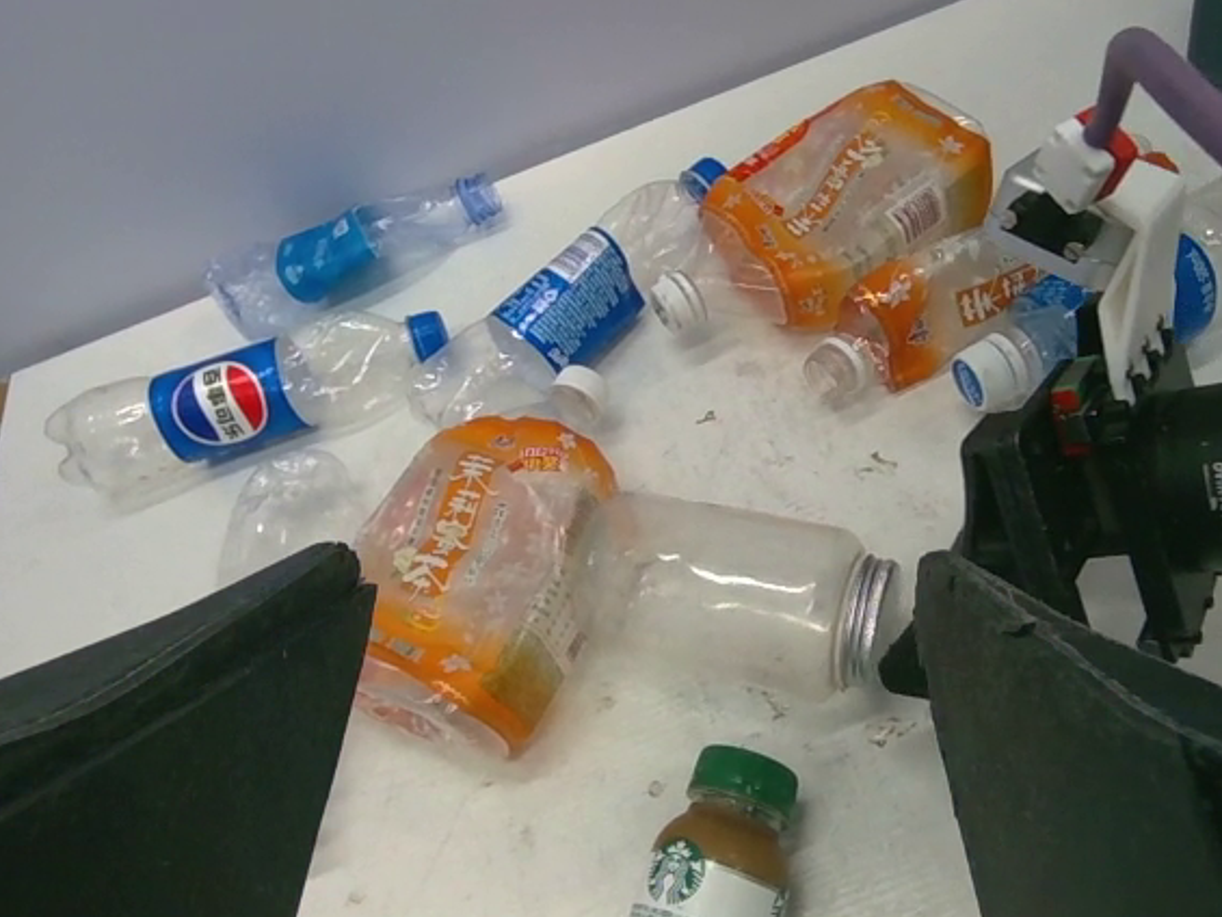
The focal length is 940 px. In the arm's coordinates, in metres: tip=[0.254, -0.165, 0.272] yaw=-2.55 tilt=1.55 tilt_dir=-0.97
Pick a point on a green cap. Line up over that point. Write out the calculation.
Green cap: pixel (732, 771)
Where the gripper would land: (791, 902)
Gap right in the picture ~ -0.017 m
Gap up in the picture ~ 0.043 m
Picture right, in the arm's axes = (cos(yaw), sin(yaw)) = (cos(-2.55), sin(-2.55)) = (-0.830, -0.558)
Picture up, in the arm's axes = (-sin(yaw), cos(yaw)) = (0.558, -0.830)
Move = gap right * picture right + gap up * picture up = -0.017 * (-0.830, -0.558) + 0.043 * (0.558, -0.830) = (0.038, -0.026) m
New position = tip + move = (0.254, -0.165) + (0.038, -0.026) = (0.292, -0.191) m
Length of the move = sqrt(0.038**2 + (-0.026)**2) = 0.046 m
Lined up before moving (within 0.02 m)? 0.046 >= 0.02, so no
